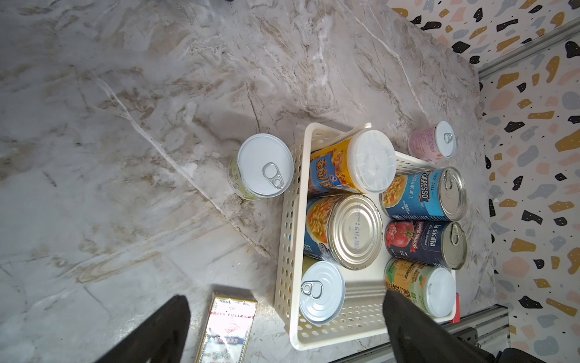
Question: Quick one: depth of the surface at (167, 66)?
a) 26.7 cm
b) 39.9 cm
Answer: a)

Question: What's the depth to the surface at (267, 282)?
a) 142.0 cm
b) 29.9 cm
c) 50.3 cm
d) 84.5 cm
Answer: b)

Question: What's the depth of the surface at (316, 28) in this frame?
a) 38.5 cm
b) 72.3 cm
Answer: a)

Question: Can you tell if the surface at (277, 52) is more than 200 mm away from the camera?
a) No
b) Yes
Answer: b)

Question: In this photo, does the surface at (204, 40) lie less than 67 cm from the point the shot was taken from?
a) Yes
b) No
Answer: a)

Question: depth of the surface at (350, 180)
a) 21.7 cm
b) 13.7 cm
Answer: a)

